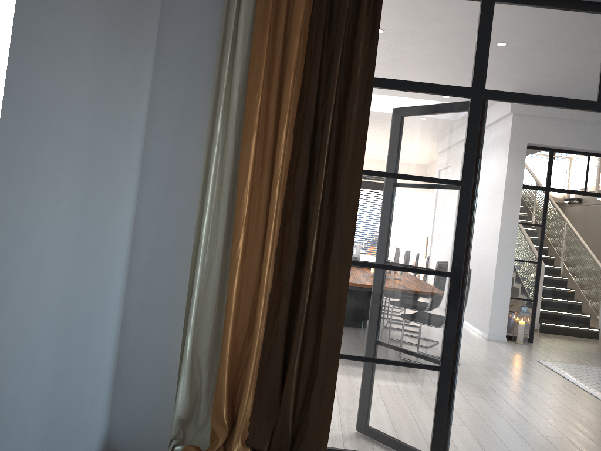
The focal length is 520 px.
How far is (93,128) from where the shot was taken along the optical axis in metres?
2.12

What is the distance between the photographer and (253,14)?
2.70 metres

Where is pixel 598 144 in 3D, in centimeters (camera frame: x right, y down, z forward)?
(401, -90, 701)

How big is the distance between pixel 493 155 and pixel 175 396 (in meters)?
6.32

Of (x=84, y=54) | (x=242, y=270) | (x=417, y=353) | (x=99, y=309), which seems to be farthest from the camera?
(x=417, y=353)

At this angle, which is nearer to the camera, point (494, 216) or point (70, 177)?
point (70, 177)

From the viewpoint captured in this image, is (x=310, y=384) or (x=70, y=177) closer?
(x=70, y=177)

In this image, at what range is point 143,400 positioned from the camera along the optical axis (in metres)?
2.71

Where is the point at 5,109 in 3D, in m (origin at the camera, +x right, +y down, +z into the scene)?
(-0.87, -0.30, 1.53)

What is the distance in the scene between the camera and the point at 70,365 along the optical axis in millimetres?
2170

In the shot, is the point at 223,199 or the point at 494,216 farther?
the point at 494,216

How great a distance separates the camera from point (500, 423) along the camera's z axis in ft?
12.5

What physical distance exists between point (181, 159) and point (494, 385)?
3.69m

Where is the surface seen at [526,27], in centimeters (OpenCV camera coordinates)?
(126, -103, 291)

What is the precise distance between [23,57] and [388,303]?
2114 millimetres

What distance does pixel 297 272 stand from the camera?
2.61 m

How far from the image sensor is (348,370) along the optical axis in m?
2.90

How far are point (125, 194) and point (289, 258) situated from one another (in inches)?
34.0

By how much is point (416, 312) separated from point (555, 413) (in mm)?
2194

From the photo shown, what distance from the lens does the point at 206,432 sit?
2.64 metres

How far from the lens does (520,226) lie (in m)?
7.21

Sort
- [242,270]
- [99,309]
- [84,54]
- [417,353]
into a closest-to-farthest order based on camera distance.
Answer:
[84,54] → [99,309] → [242,270] → [417,353]

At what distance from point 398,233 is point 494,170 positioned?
5.19 meters
